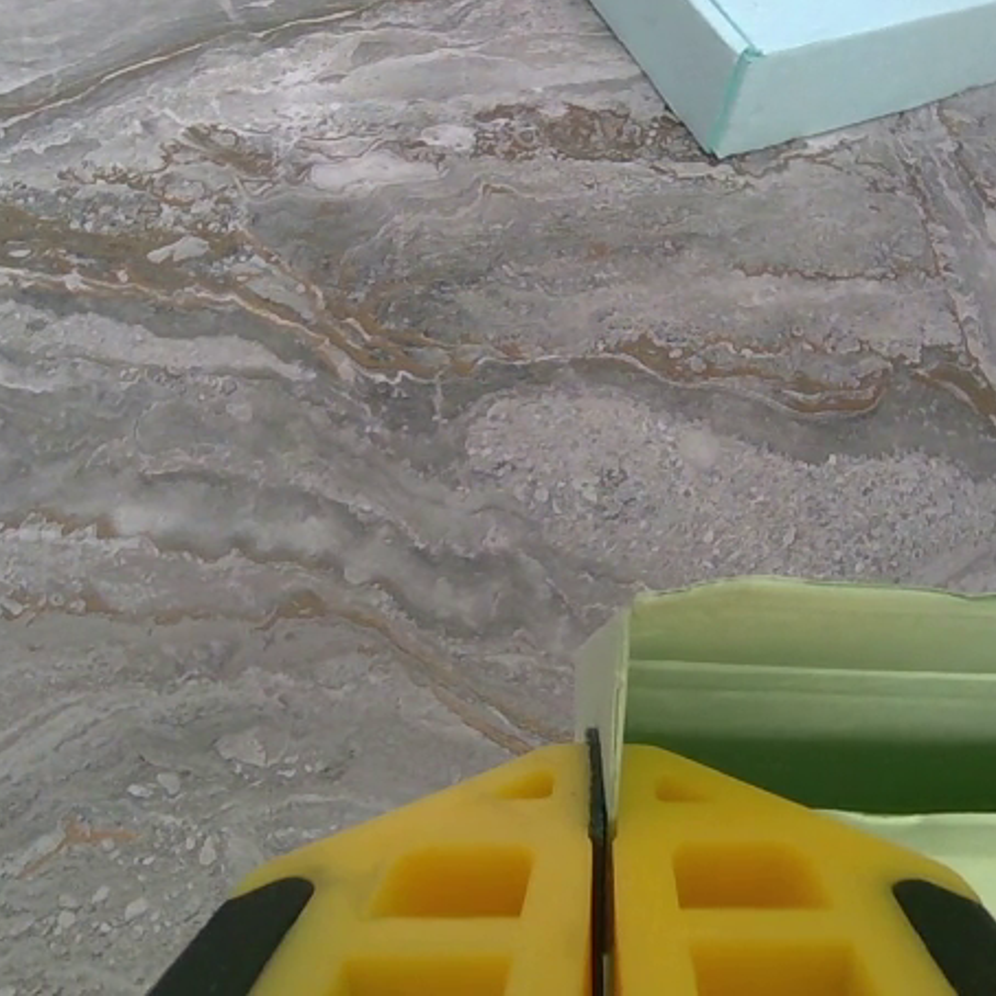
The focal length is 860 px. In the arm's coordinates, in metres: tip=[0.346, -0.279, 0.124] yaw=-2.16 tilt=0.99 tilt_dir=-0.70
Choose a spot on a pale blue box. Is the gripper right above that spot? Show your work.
Pale blue box: at (771, 42)
Spot straight below the gripper: (515, 884)
Gap right in the image ≈ 0.064 m
Gap up in the image ≈ 0.236 m
Image right, in the arm's axes = (cos(yaw), sin(yaw)) = (cos(-2.16), sin(-2.16)) = (-0.556, -0.831)
Image up, in the arm's axes = (-sin(yaw), cos(yaw)) = (0.831, -0.556)
Move = gap right · image right + gap up · image up = 0.064 · (-0.556, -0.831) + 0.236 · (0.831, -0.556) = (0.161, -0.184) m
Goal = tip + move = (0.346, -0.279) + (0.161, -0.184) = (0.507, -0.463) m
Length of the move = √(0.161² + (-0.184)²) = 0.244 m
Lined up (within 0.02 m)? 0.244 ≥ 0.02, so no
